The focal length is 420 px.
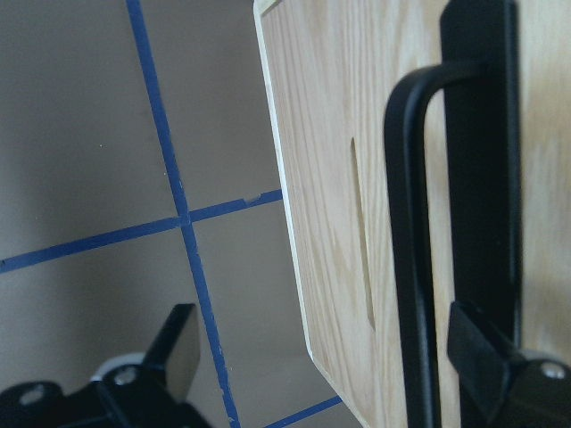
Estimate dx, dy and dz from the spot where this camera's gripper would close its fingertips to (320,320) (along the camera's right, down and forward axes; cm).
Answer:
(1.4, 5.9, 21.7)

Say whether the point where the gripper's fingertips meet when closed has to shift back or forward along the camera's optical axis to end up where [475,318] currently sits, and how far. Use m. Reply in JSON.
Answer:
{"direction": "back", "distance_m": 0.030}

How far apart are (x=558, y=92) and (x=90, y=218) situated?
1.070 ft

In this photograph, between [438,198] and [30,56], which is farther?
[30,56]

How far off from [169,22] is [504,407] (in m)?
0.34

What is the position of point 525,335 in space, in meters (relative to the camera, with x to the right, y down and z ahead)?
(0.081, 0.043, 0.145)

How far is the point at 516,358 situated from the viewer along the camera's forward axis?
109mm

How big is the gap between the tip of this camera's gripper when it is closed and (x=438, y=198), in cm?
6.6

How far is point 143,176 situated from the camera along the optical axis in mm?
345

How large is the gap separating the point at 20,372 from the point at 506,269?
0.37 m

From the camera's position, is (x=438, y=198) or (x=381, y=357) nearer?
(x=438, y=198)

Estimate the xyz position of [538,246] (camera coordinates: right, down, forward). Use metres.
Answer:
(0.079, 0.011, 0.134)

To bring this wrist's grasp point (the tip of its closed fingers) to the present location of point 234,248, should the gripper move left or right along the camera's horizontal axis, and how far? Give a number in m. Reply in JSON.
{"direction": "left", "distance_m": 0.065}

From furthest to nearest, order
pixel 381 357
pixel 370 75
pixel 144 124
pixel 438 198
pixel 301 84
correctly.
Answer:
pixel 144 124
pixel 301 84
pixel 381 357
pixel 370 75
pixel 438 198

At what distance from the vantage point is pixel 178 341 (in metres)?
0.12

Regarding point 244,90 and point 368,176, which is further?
point 244,90

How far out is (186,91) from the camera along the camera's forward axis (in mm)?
344

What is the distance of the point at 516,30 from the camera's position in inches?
4.83

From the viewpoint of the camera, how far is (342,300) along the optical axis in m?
0.32

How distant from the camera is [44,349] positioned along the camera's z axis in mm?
344

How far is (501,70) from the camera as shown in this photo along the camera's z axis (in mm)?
126

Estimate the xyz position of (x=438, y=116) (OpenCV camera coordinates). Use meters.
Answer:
(0.055, -0.037, 0.159)

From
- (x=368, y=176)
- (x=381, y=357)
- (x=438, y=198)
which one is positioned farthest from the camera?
(x=381, y=357)

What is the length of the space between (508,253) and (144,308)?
312 millimetres

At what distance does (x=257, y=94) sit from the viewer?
0.36 m

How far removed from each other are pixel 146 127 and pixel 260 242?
142mm

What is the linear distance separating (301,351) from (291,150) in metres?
0.21
